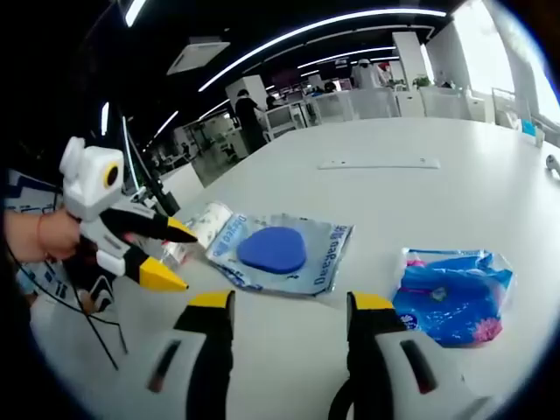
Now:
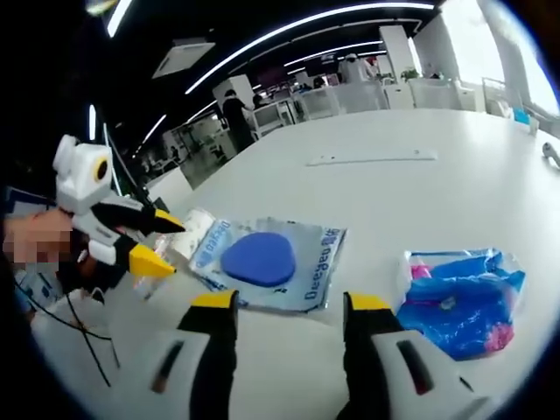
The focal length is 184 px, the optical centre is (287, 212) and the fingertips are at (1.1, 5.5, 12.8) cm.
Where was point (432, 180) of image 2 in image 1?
[435, 187]
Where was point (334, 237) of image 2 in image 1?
[342, 232]
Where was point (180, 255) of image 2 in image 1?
[198, 244]
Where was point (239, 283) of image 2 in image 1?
[253, 271]
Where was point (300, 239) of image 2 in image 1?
[311, 233]
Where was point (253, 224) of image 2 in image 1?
[268, 219]
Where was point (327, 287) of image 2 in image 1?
[335, 273]
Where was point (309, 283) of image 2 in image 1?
[318, 271]
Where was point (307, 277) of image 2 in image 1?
[316, 266]
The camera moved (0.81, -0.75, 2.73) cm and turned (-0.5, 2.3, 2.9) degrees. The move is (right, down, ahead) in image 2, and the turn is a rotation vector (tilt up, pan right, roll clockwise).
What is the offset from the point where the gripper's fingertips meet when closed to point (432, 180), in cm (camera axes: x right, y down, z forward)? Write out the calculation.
Same point in image 1: (435, 187)
Lens distortion: too large to triangulate
Estimated depth ≈ 22.7 cm
Right of the camera ≈ 23.7 cm
Down from the camera ≈ -5.2 cm
Offset = (right, down, depth) - fingertips = (23.7, -5.2, 22.7) - (1.1, 5.5, 12.8) = (22.6, -10.7, 9.9) cm
Would closing now pinch that exact spot? no
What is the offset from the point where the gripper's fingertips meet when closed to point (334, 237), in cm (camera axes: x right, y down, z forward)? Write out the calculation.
Same point in image 1: (342, 232)
Lens distortion: small
With the camera's turn undone = (342, 232) rotated by (0.5, -2.3, -2.9) degrees = (335, 228)
Disparity in y = 228 - 237 = -9 px, too small to triangulate
Estimated depth ≈ 19.3 cm
Right of the camera ≈ 5.1 cm
Down from the camera ≈ 2.7 cm
Offset = (right, down, depth) - fingertips = (5.1, 2.7, 19.3) - (1.1, 5.5, 12.8) = (4.0, -2.8, 6.5) cm
Would closing now pinch that exact spot? no
